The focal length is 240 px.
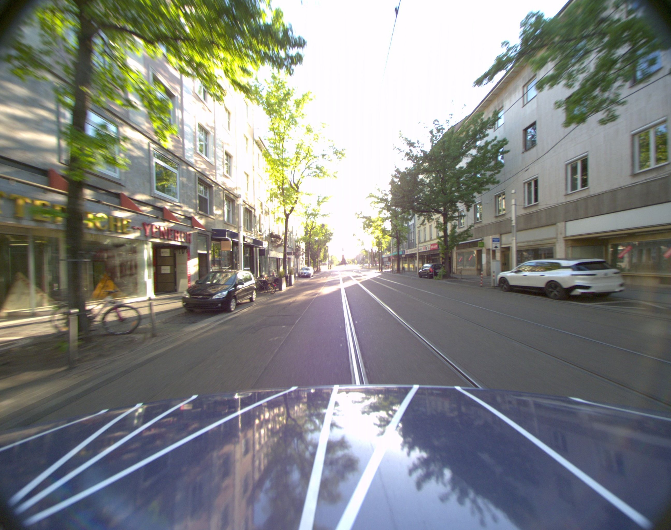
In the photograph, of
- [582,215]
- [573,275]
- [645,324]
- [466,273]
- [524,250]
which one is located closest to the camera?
[645,324]

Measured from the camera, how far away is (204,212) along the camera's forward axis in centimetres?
1631

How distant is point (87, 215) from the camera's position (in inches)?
327

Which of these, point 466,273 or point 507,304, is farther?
point 466,273

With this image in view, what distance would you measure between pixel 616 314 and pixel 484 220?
679 inches

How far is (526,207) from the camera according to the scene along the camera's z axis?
17.6m

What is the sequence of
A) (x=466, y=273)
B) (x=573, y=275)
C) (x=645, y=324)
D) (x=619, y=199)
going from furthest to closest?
(x=466, y=273) > (x=619, y=199) > (x=573, y=275) > (x=645, y=324)

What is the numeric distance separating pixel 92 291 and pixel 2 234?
29.9ft

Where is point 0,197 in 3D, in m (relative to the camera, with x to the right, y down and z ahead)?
(-8.78, -1.82, 6.16)

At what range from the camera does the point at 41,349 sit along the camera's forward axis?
16.3 feet

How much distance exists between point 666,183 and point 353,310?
1455 cm

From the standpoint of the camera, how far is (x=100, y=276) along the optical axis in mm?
13873

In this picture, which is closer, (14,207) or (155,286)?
(14,207)

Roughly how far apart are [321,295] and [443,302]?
623cm

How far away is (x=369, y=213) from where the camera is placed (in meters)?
40.2

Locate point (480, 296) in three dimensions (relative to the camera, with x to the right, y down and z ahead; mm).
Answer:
(7214, 1427, 11822)

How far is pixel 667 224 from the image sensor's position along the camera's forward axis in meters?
10.1

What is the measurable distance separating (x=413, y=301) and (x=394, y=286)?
7064 millimetres

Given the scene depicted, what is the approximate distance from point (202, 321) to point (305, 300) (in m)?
4.98

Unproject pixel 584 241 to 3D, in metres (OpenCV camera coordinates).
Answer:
(15.02, -1.56, 14.26)

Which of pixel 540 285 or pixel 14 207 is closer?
pixel 14 207

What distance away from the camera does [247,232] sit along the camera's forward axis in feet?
74.9

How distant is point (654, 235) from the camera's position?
34.9 feet
